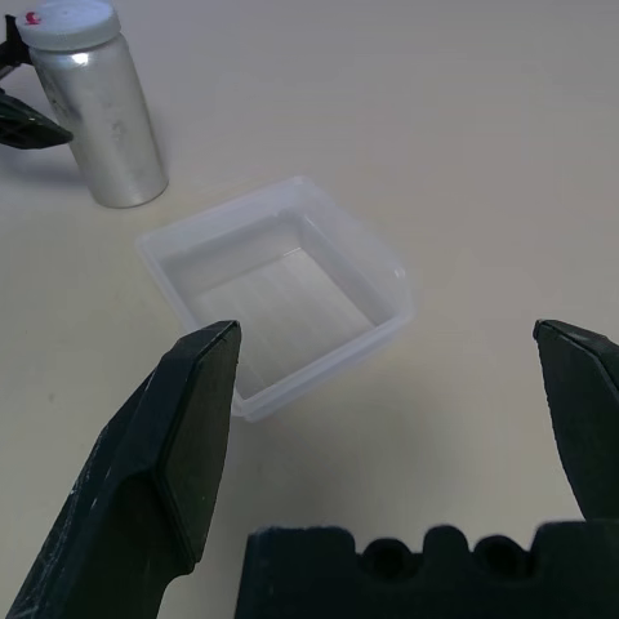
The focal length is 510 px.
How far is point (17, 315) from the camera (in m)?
0.285
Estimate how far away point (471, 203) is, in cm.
34.3
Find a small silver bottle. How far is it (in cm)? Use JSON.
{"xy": [79, 50], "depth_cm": 26.5}
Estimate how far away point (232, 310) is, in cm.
28.1
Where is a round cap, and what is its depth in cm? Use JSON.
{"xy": [62, 25], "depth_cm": 26.0}
